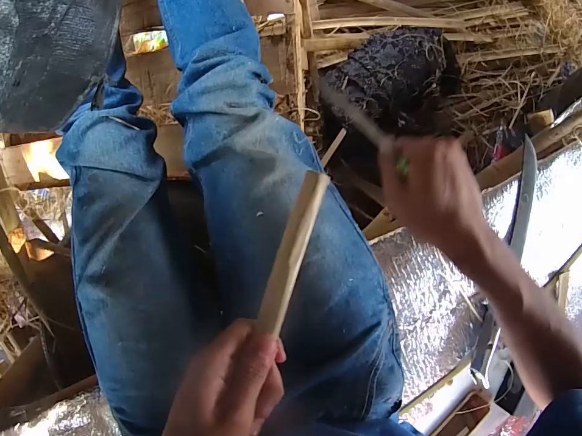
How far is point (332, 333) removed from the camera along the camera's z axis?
338mm

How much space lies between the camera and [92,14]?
0.691 feet

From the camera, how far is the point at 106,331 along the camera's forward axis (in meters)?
0.31

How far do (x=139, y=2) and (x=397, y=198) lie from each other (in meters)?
0.47

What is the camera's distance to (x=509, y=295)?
263 millimetres

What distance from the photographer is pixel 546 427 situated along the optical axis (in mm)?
226

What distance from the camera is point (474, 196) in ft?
0.90

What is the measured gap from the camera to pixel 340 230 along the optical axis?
372 mm

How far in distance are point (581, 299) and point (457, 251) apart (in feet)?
1.79

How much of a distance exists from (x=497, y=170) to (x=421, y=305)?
243 mm

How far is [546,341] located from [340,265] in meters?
0.21

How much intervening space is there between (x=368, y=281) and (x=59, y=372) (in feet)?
1.96

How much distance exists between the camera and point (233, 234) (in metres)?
0.35

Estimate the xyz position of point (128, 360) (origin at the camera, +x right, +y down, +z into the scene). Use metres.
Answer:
(-0.149, 0.130, 0.303)

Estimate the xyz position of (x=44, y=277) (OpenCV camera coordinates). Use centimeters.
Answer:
(-41.6, 9.7, 52.8)

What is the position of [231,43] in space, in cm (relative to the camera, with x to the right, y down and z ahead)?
(-6.5, -19.4, 38.1)

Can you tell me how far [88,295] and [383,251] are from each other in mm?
355

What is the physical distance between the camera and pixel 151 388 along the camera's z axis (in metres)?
0.30
